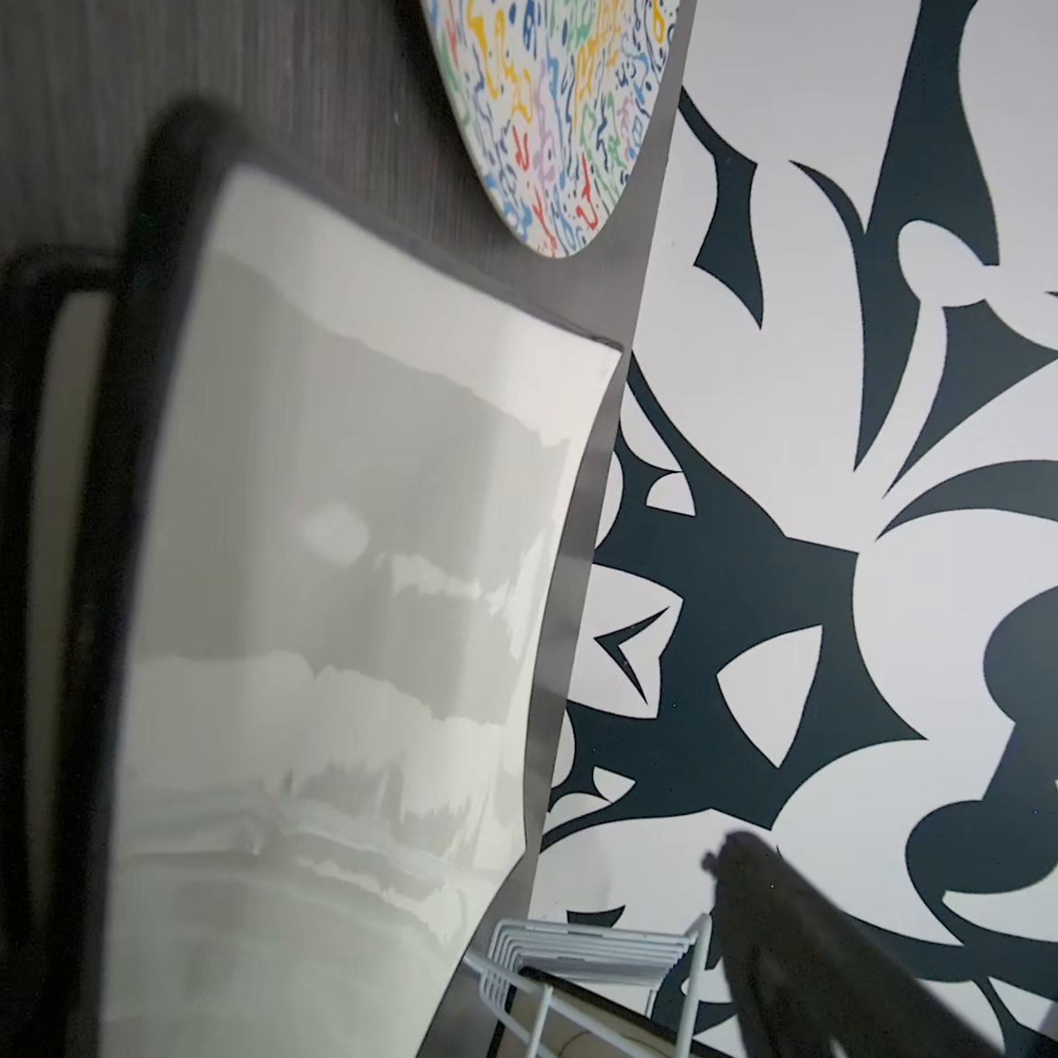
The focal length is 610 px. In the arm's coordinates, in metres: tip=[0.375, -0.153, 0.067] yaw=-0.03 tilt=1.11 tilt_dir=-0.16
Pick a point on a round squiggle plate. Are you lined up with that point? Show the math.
Round squiggle plate: pixel (549, 65)
Going straight down, the gripper lands at: (175, 738)
Offset right in the image ≈ 0.168 m
Offset up in the image ≈ 0.099 m
Image right, in the arm's axes = (cos(yaw), sin(yaw)) = (cos(-0.03), sin(-0.03)) = (1.000, -0.030)
Image up, in the arm's axes = (-sin(yaw), cos(yaw)) = (0.030, 1.000)
Move = offset right * image right + offset up * image up = 0.168 * (1.000, -0.030) + 0.099 * (0.030, 1.000) = (0.171, 0.094) m
New position = tip + move = (0.375, -0.153) + (0.171, 0.094) = (0.546, -0.059) m
Distance to move = sqrt(0.171^2 + 0.094^2) = 0.195 m
Lined up (within 0.02 m)? 0.195 >= 0.02, so no
